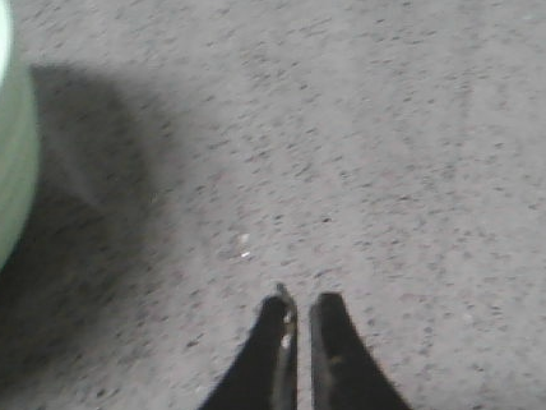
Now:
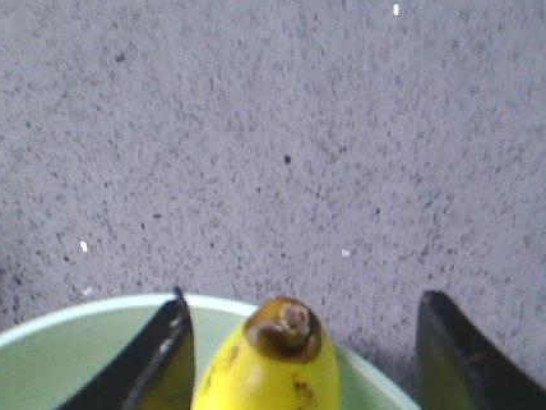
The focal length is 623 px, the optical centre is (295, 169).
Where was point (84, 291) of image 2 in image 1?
out of view
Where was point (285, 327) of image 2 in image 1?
moved
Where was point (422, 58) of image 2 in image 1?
out of view
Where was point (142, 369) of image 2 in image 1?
on the gripper
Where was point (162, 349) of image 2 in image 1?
on the gripper
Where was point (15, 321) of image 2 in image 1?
out of view
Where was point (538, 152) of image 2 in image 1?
out of view
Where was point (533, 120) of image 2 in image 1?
out of view
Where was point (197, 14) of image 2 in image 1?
out of view
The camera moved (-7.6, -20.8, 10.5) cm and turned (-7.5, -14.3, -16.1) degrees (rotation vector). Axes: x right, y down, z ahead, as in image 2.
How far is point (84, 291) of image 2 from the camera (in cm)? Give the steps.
In image 1: out of view, so can't triangulate
Estimated depth ≈ 28.8 cm
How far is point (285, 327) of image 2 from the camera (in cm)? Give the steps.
In image 1: it moved, so can't triangulate
Estimated depth ≈ 14.2 cm
